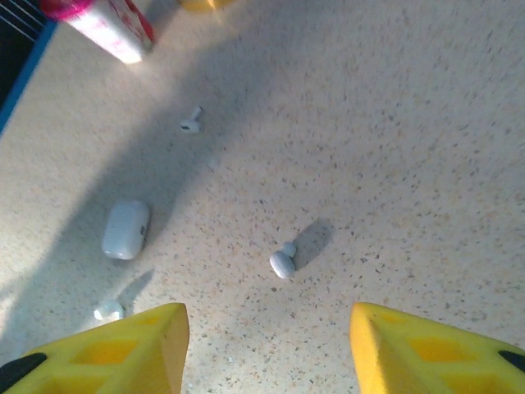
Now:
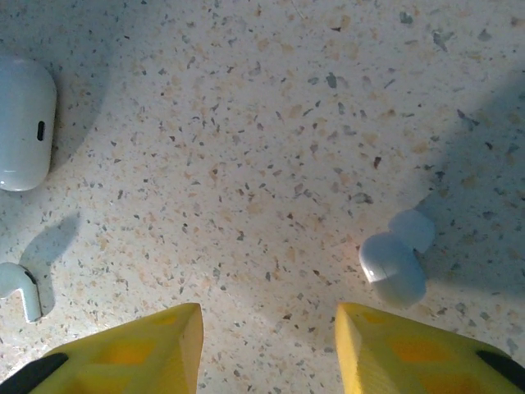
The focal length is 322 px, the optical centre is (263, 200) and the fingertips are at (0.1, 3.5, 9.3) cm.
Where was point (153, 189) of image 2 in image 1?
[191, 251]
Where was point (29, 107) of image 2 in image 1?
[137, 220]
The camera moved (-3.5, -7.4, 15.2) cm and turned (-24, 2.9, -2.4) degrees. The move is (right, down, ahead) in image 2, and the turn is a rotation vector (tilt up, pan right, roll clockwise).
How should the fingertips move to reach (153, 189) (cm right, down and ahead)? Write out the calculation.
In image 1: (191, 251)
Lens distortion: small
Corrected for the turn = (191, 251) rotated by (24, -2.9, 2.4) degrees = (172, 110)
Shift in y = 110 - 189 = -79 px
Pixels from centre = 110 - 200 = -90 px
Depth = (focal length * move down - pixels from centre * move ahead) / shift = (322 * (-7.4) - (-90) * 15.2) / (-79) = (-2382.8 - (-1368)) / (-79) = -1014.8 / (-79) = 12.8 cm
Right of the camera = (x - centre x) * depth / focal length = (153 - 263) * 12.8 / 322 = -4.4 cm
Down from the camera = (y - centre y) * depth / focal length = (189 - 200) * 12.8 / 322 = -0.4 cm
Offset = (right, down, depth) - fingertips = (-4.4, -0.4, 12.8) - (0.1, 3.5, 9.3) = (-4.5, -3.9, 3.5) cm
Is that point where the fingertips would close? no
